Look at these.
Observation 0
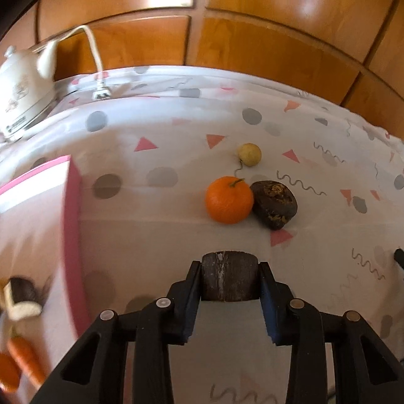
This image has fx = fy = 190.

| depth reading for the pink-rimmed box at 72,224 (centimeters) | 11.1 |
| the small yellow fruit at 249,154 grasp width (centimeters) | 2.7 |
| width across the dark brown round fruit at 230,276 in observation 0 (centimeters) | 3.1 |
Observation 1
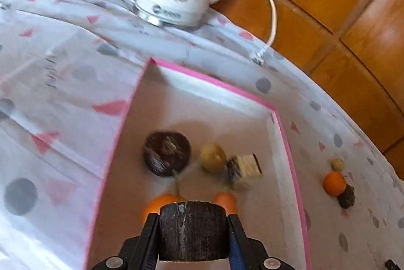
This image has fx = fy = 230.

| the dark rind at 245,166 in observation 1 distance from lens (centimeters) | 20.8 |
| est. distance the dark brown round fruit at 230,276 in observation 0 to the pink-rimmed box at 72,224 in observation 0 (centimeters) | 12.5 |
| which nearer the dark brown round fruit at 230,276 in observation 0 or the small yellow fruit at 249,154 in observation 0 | dark brown round fruit |
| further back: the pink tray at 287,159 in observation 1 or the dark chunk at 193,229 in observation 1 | pink tray |
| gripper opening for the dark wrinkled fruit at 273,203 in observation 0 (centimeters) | 4.7 |
